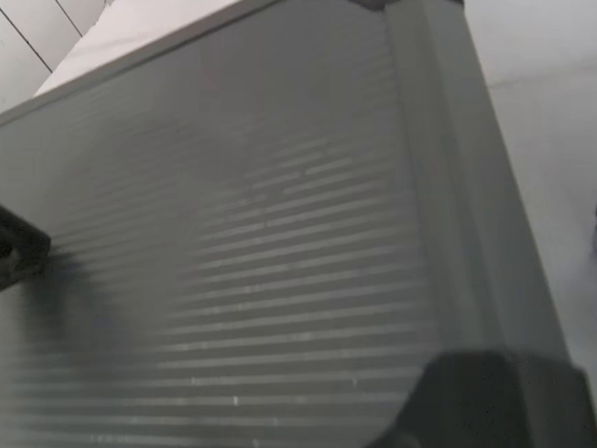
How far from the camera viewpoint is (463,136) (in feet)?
0.47

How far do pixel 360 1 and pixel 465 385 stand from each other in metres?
0.13

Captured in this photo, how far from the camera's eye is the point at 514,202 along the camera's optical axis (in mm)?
138

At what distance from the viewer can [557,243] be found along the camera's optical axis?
0.742ft

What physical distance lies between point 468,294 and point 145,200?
108mm

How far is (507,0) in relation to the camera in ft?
1.01

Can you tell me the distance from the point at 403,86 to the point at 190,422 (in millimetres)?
112

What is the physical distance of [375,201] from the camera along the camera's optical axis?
13.9 centimetres

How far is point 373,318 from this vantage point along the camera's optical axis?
0.12m

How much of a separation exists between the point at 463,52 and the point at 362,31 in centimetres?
3.2

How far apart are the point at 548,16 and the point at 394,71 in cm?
17.2

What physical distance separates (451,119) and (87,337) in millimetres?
127

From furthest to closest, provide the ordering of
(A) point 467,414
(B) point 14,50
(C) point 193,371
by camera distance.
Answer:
(B) point 14,50
(C) point 193,371
(A) point 467,414

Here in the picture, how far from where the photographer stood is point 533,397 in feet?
0.36

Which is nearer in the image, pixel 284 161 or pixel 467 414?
pixel 467 414

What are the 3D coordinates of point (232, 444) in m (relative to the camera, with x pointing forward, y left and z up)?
(0.115, 0.017, -0.053)

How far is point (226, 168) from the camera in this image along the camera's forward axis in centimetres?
16.3

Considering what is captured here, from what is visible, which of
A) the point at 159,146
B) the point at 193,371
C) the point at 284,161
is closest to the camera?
the point at 193,371

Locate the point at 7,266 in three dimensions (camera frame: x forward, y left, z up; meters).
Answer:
(0.147, 0.106, -0.014)

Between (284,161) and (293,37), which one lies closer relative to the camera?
(284,161)

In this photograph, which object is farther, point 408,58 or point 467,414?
point 408,58

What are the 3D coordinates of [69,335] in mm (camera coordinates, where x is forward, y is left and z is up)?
(146, 80, -37)

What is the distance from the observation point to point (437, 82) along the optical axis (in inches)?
6.04
